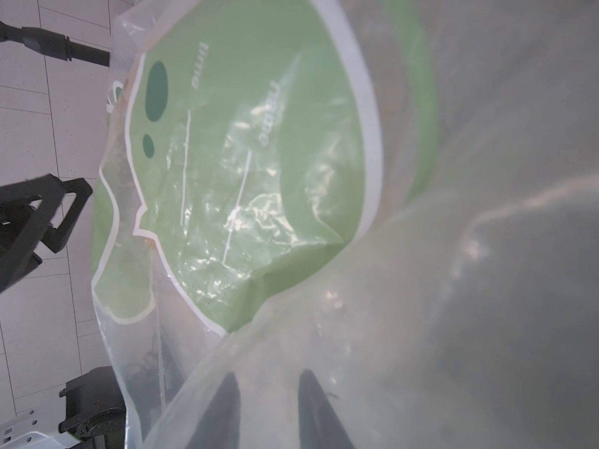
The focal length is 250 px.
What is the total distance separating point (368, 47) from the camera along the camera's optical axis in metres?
0.069

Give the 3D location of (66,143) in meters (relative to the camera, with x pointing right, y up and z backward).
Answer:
(-0.531, 0.172, -0.516)

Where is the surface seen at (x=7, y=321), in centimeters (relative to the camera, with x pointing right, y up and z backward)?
(-65.9, -20.4, -47.6)

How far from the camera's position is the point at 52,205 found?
0.186 m

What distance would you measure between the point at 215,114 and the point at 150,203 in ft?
0.193

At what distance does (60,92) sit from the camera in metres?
0.501

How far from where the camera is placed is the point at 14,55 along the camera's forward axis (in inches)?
17.78

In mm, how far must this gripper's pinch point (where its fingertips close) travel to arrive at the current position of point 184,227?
67

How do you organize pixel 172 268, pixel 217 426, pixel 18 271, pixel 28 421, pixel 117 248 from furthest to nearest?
pixel 28 421 > pixel 18 271 > pixel 117 248 > pixel 172 268 > pixel 217 426

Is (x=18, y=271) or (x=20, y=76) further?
(x=20, y=76)

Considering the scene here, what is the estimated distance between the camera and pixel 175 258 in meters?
0.108

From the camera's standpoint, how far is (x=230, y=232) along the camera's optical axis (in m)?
0.090

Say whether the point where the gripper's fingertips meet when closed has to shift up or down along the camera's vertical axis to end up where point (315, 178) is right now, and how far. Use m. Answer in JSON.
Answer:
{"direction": "up", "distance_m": 0.068}

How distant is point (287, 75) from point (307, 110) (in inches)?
0.41

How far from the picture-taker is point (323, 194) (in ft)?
0.248

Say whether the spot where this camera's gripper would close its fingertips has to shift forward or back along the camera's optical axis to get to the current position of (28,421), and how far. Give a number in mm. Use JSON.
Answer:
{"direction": "forward", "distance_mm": 201}

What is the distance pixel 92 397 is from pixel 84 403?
0.033 ft

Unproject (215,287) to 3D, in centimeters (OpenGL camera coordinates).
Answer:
(-3.5, -2.4, -9.8)

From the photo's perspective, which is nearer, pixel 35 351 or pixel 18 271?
pixel 18 271

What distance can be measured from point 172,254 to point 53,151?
0.652 meters

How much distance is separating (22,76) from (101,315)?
25.01 inches

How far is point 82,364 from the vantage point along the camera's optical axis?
22.70 inches

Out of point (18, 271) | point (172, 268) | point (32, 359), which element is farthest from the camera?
point (32, 359)

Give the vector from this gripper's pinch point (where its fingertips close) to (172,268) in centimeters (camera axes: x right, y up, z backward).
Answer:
(-4.9, 3.6, -1.9)

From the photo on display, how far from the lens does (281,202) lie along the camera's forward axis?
0.264 ft

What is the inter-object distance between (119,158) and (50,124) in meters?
0.596

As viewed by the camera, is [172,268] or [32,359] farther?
[32,359]
